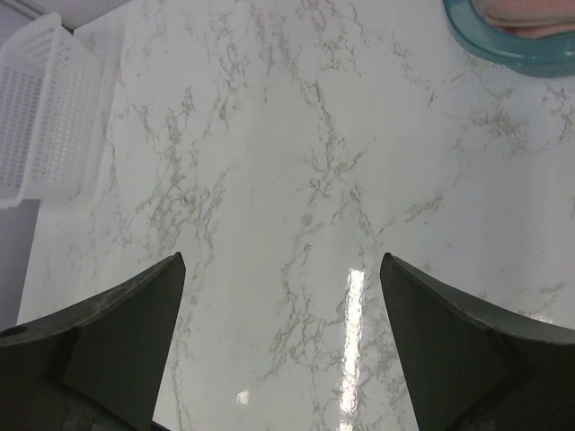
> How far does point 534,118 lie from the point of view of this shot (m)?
0.288 m.
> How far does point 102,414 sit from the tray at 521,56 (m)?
0.302 m.
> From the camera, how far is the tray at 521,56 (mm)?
238 mm.
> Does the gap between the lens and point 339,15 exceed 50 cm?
No.
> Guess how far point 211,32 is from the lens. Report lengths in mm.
531 mm.
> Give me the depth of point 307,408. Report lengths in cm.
35.4 cm.
